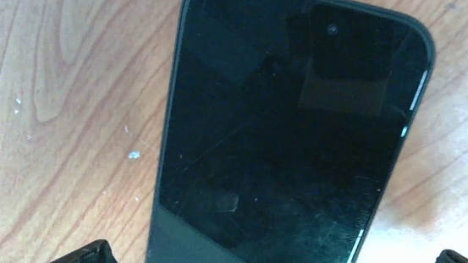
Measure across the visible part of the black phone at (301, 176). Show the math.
Physical span ≈ 7.7 cm
Edges: (161, 156), (383, 189)
Span in pixels = sqrt((383 - 161)^2 + (189 - 156)^2) = 224 px
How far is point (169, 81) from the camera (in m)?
0.11
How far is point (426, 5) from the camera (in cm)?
9.3
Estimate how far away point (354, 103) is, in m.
0.10
